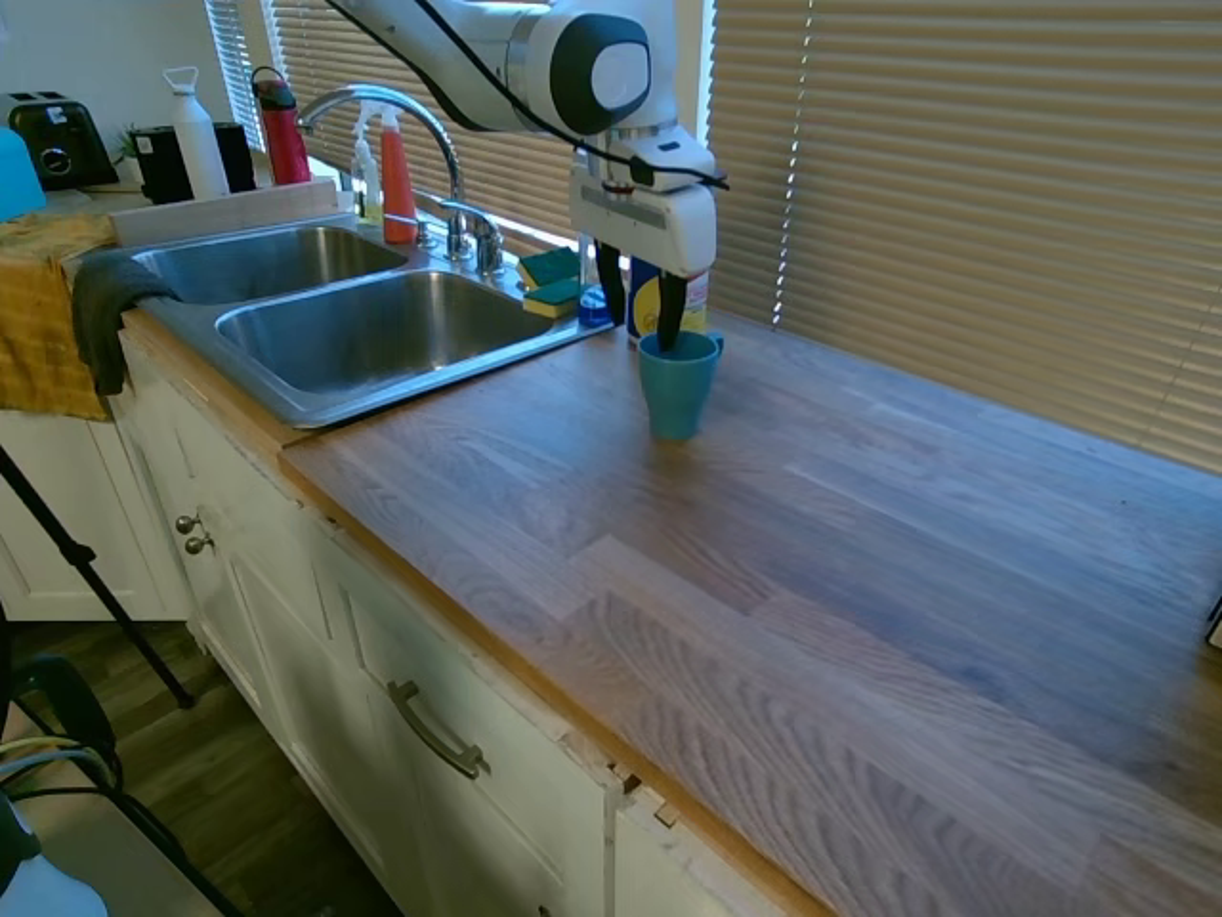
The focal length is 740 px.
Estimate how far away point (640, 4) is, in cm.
58.4
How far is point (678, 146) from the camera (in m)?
0.644
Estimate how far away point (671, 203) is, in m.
0.636
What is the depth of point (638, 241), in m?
0.711
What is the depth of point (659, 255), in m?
0.690
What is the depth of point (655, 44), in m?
0.607
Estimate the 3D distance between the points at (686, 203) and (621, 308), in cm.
19.5
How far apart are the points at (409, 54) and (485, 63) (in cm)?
5.9
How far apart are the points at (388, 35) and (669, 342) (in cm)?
36.4
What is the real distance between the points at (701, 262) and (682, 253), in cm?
2.1
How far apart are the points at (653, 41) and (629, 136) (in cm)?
7.5
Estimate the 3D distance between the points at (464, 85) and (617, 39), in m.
0.131
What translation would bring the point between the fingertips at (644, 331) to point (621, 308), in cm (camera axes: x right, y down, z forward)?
-2.4, -2.8, 1.9
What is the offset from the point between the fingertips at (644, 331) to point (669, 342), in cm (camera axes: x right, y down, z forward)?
2.4, 1.8, -3.9
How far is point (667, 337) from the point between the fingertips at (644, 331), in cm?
5.3
